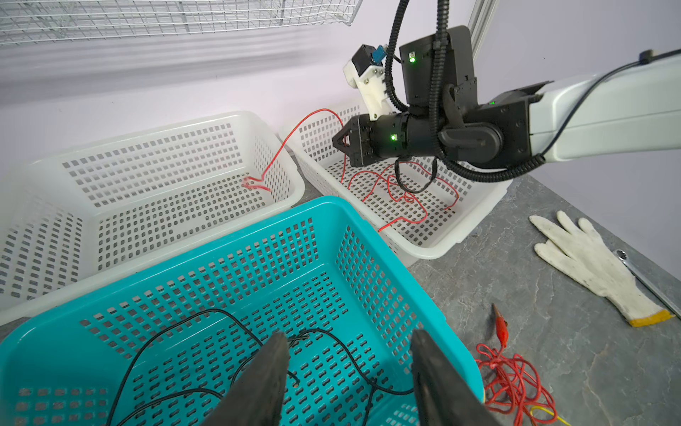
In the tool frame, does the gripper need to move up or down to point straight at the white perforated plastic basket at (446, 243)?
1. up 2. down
2
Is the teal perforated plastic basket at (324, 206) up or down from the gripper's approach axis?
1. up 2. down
2
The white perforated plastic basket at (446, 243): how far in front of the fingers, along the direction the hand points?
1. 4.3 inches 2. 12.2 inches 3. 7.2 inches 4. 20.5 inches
3
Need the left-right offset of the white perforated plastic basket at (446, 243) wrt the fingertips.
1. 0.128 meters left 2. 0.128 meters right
2
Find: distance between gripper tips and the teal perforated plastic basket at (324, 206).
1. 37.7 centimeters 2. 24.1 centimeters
2
